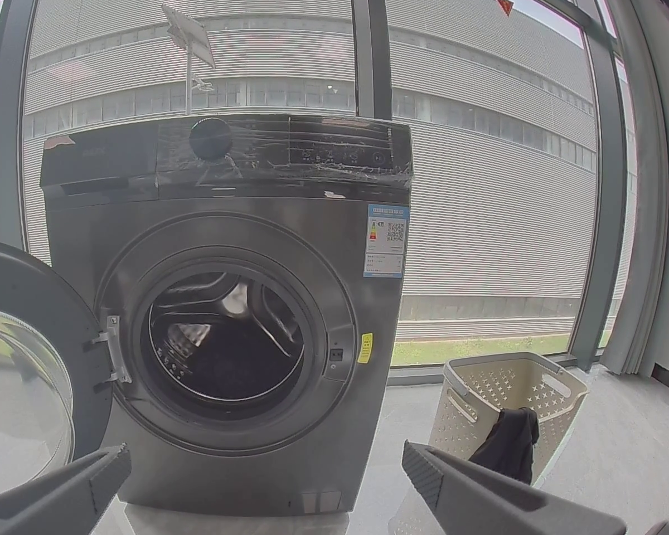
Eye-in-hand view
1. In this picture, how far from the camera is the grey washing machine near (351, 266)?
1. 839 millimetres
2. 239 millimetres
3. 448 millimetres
3
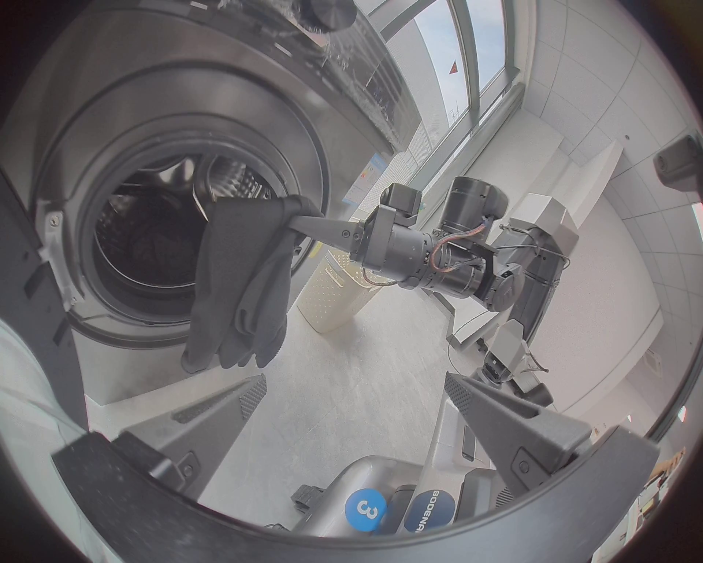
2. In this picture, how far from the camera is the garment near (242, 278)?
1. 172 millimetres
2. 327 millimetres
1
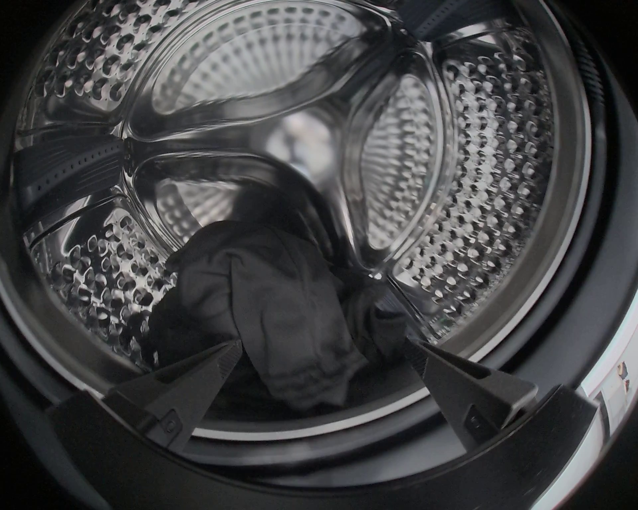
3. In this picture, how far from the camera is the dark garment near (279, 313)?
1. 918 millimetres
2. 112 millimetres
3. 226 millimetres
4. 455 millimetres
2
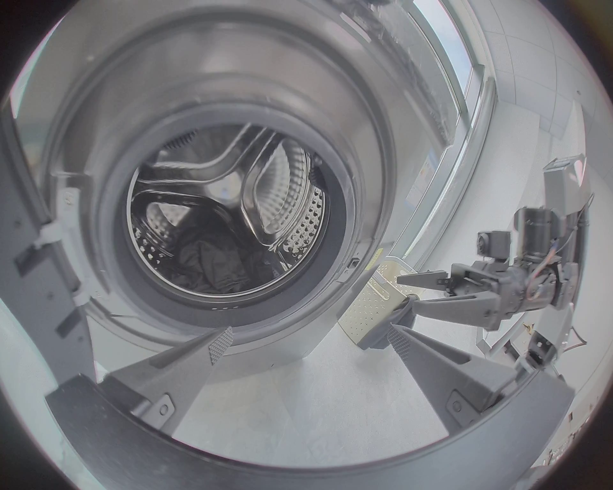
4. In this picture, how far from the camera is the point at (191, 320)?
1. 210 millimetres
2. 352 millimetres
1
